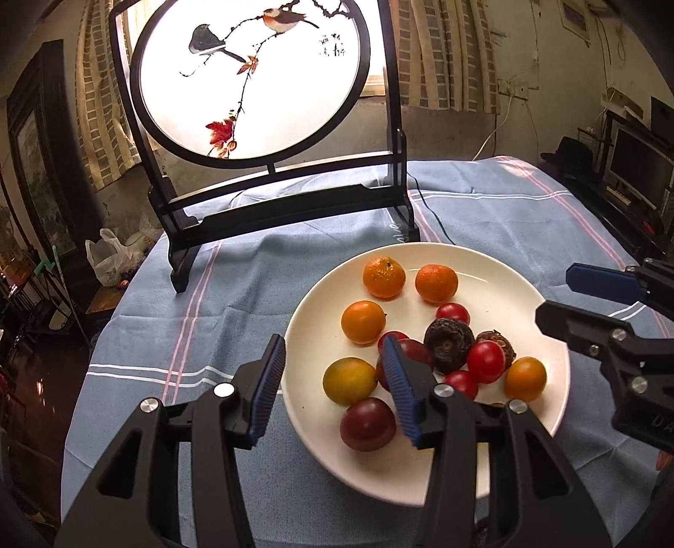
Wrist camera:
1. The surface at (533, 321) and the surface at (139, 226): which one is nearer to the camera?
the surface at (533, 321)
2. Depth reading at the surface at (405, 325)?
approximately 23.8 centimetres
3. Depth to the surface at (159, 335), please.
approximately 26.5 centimetres
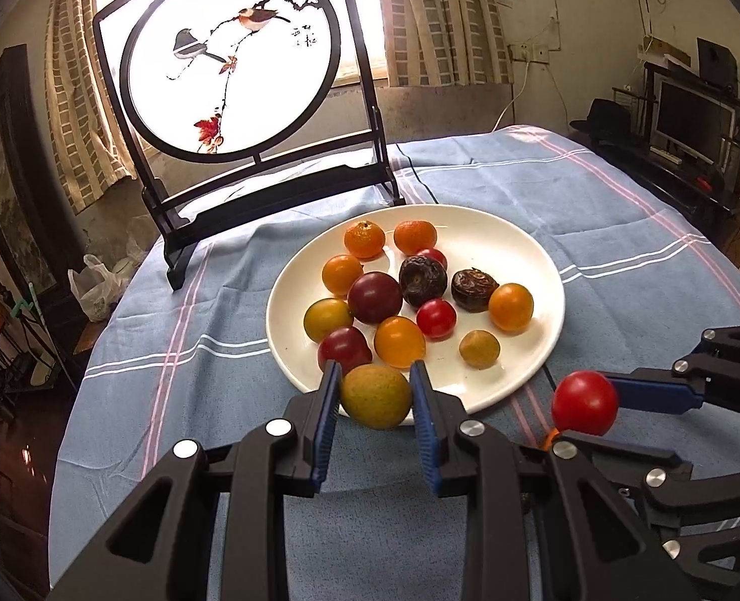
4. The surface at (397, 152) and the surface at (305, 308): which one is nearer to the camera?
the surface at (305, 308)
5. Depth reading at the surface at (587, 431)?
approximately 8.9 centimetres
6. Depth to the surface at (530, 323), please.
approximately 22.4 centimetres
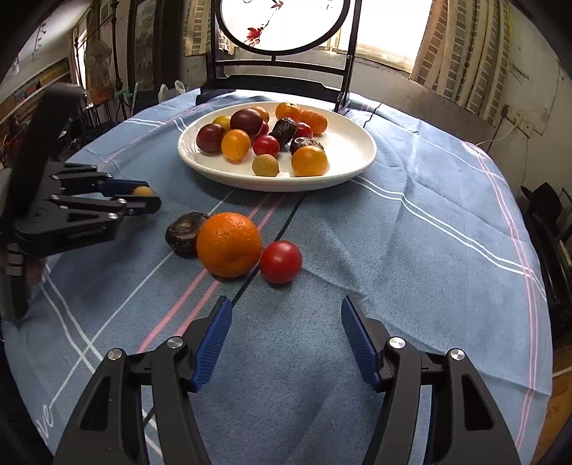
7. The surface at (442, 310) and the surface at (162, 162): which one is nearer to the camera?
the surface at (442, 310)
8. Depth reading at the surface at (420, 125)?
approximately 45.1 centimetres
9. Depth to the surface at (328, 111), please.
approximately 31.8 centimetres
